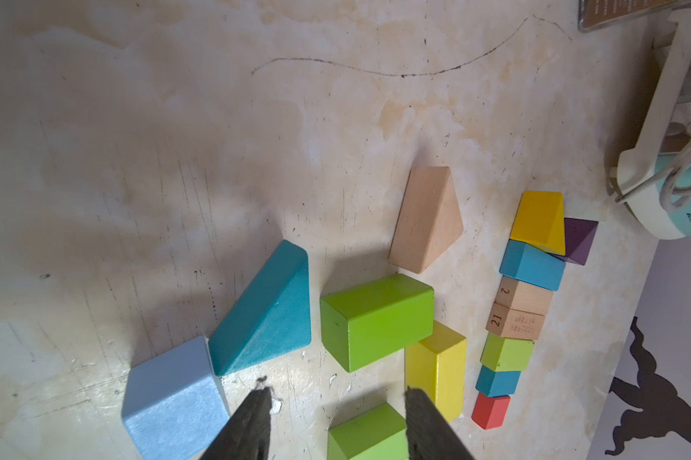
Question: What's the forward offset of the light green block near 376,317 from the fingertips along the tool axis? Answer in a sentence.
Answer: The remaining forward travel before the fingers are even with the light green block near 376,317 is 5.3 cm.

Question: How far forward, along the gripper's axis, is the yellow rectangular wooden block near 436,356 from the tips of the jaws? Answer in a sentence.
Answer: For the fingertips to be even with the yellow rectangular wooden block near 436,356, the arm must advance 7.1 cm.

Question: I need to line up with the yellow rectangular wooden block near 436,356. How far sideways? Answer in a sentence.
Answer: For the fingers to line up with the yellow rectangular wooden block near 436,356, the hand should shift 6.7 cm to the right.

Question: Sideways distance, fingertips to the light green block near 376,317? Answer in a sentence.
Answer: To line the gripper up with the light green block near 376,317, it needs to move 2.3 cm to the right.

